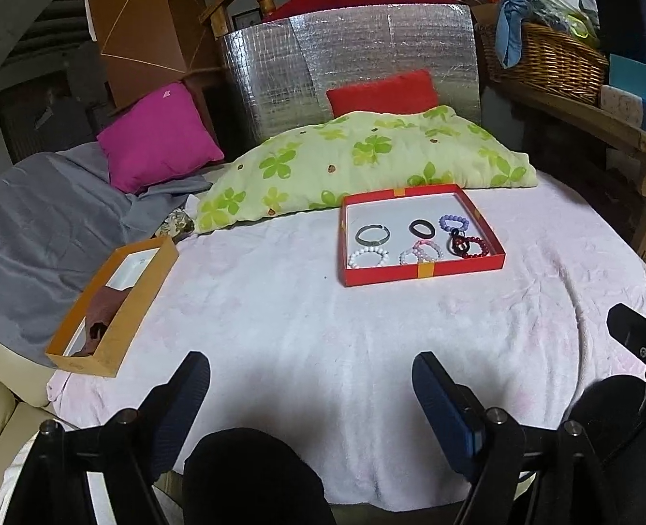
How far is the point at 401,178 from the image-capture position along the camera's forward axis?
644mm

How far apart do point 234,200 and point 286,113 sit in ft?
2.140

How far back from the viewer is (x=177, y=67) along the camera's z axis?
2.711 ft

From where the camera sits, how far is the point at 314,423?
307 mm

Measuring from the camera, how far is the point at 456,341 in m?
0.348

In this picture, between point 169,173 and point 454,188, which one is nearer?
point 454,188

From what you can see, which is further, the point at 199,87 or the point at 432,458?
the point at 199,87

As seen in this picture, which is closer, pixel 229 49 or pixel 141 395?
pixel 141 395

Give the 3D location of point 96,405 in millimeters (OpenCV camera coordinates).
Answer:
(-399, 249, 364)

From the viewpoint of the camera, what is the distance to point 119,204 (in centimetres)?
73.0

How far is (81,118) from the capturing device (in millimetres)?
2781

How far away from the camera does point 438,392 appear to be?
8.8 cm

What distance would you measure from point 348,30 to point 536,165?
0.984 metres

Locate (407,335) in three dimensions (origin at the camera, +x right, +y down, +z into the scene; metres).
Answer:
(0.113, 0.096, 0.374)

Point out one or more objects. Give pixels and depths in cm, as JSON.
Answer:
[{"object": "orange box", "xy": [116, 312], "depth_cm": 45.9}]

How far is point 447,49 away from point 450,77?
4.83 inches

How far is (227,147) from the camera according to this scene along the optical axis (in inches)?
44.55

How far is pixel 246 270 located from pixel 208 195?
1.074ft
